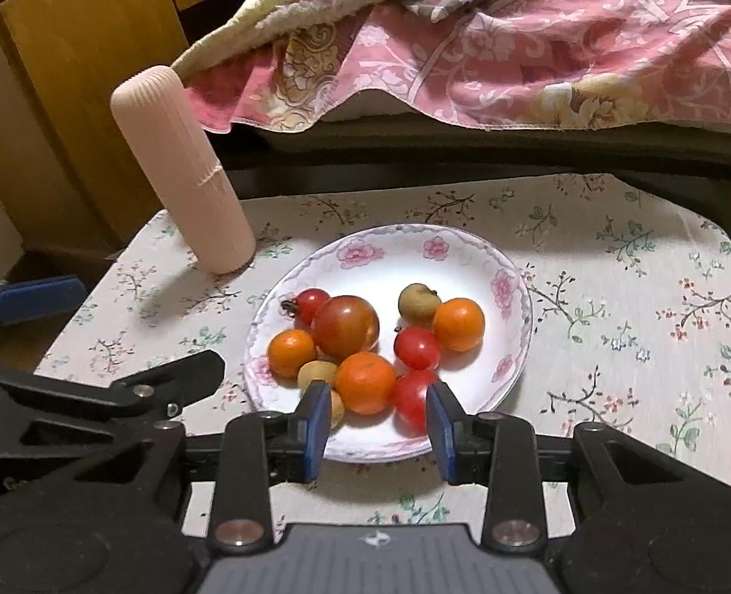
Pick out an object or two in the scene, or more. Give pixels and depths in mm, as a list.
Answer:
- cloth-covered desk (657,299): 269 mm

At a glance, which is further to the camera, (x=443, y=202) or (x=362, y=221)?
(x=362, y=221)

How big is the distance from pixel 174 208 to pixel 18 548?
0.346m

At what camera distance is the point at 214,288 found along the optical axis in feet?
1.314

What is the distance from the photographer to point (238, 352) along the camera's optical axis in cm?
34.1

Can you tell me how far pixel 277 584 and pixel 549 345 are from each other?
10.30 inches

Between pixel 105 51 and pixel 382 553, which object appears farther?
pixel 105 51

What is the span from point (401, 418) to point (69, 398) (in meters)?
0.183

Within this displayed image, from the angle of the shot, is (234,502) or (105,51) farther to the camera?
(105,51)

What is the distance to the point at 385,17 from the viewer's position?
0.304m

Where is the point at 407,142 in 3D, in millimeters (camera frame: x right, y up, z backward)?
(35, 127, -374)

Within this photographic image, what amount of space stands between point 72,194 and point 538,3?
732 mm

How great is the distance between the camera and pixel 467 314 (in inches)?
10.49

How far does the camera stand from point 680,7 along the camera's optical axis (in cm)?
23.2

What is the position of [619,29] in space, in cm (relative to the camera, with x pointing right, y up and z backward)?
(17.4, 18.3, -25.0)

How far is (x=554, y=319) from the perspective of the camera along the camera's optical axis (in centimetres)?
28.7

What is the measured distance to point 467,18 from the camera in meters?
0.284

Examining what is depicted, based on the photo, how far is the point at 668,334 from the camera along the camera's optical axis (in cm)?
25.0
